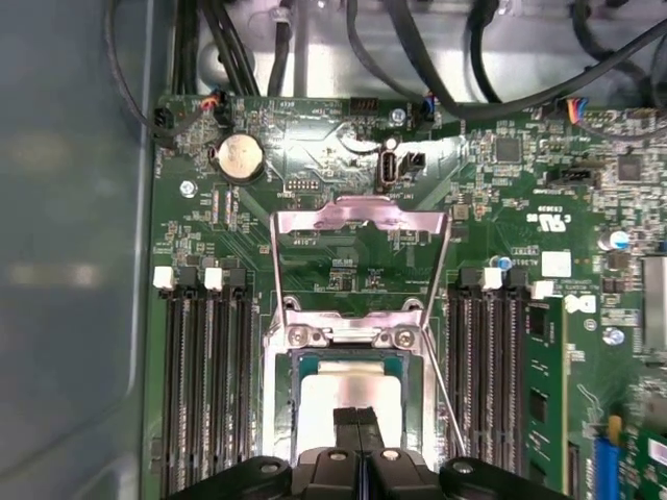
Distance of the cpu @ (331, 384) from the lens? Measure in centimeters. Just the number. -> 17.5
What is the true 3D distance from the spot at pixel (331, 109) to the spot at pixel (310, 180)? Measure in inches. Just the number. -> 1.4
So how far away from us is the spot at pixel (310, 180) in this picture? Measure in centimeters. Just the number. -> 18.8
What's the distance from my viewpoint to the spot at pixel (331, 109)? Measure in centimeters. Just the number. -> 19.0
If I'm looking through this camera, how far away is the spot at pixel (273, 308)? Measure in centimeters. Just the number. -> 18.4
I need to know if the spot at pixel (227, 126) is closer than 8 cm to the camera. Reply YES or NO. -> NO.
